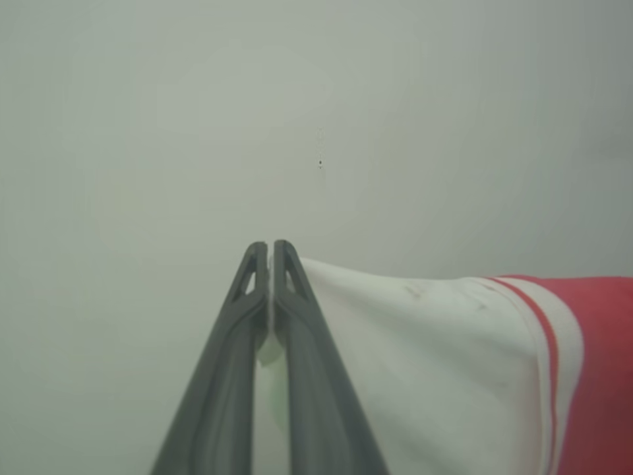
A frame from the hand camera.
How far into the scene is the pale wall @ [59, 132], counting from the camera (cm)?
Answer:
The camera is 51.2 centimetres from the pale wall @ [59, 132].
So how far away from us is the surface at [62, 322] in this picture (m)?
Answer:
Maybe 0.544 metres.
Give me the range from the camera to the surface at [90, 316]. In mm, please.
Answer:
I'd say 553 millimetres.
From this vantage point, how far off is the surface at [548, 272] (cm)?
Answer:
That's 73.8 centimetres.
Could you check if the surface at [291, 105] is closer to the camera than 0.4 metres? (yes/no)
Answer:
no
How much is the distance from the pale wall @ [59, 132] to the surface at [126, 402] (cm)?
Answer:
About 52.2 centimetres.
